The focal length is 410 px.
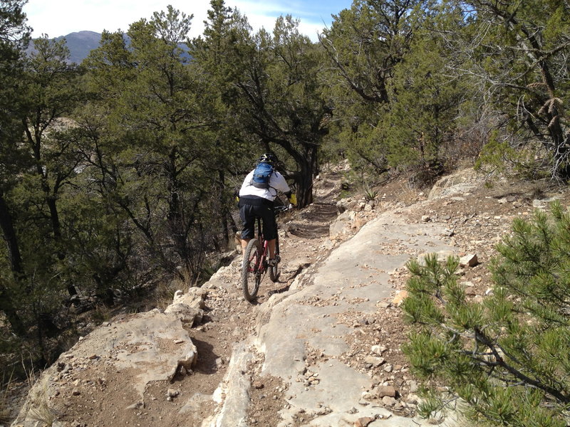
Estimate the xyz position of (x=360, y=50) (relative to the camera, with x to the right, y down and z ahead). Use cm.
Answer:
(232, -498, 1266)

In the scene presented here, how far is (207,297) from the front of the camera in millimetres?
6344

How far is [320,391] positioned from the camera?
3.20 metres

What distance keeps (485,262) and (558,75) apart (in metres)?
3.41

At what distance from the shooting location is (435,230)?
6398 millimetres

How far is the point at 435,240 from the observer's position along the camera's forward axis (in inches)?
238

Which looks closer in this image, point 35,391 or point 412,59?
point 35,391

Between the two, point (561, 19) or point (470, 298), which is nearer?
point (470, 298)

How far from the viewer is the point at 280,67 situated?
14.0 m

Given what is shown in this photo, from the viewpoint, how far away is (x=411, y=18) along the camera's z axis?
11.4 m

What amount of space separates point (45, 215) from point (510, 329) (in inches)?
610

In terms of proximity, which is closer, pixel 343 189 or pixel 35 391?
pixel 35 391

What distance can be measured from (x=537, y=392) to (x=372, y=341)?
6.47 feet

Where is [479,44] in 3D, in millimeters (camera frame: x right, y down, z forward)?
(3134, -2722, 6656)

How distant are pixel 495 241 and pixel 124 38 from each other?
53.5ft

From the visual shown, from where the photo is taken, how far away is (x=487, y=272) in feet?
15.1

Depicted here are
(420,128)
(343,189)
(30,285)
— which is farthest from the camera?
(343,189)

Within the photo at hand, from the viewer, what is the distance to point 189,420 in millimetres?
3373

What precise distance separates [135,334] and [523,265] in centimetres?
388

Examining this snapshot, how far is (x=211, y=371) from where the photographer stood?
171 inches

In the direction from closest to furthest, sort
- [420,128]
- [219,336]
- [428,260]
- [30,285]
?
[428,260]
[219,336]
[420,128]
[30,285]

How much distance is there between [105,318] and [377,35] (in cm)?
1169

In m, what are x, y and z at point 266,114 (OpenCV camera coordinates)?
(-0.60, -3.28, 13.74)
